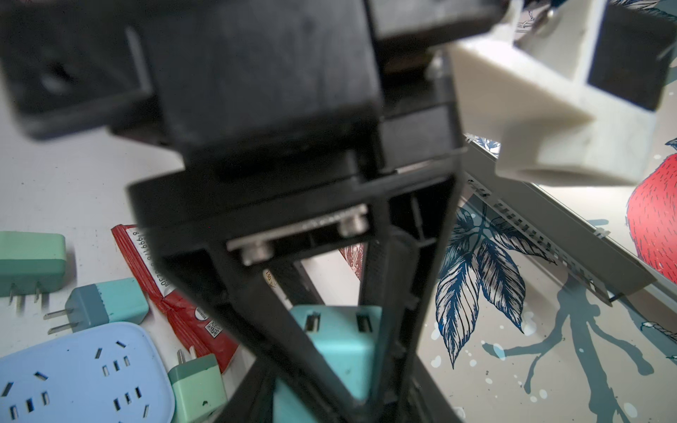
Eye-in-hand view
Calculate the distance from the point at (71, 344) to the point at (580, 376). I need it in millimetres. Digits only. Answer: 722
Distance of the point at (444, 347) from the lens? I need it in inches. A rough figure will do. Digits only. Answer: 22
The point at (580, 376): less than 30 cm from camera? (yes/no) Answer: no
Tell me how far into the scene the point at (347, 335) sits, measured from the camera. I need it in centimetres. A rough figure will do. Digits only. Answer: 8
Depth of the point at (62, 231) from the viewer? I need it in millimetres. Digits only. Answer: 251
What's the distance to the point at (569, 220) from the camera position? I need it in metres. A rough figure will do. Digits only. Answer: 0.35
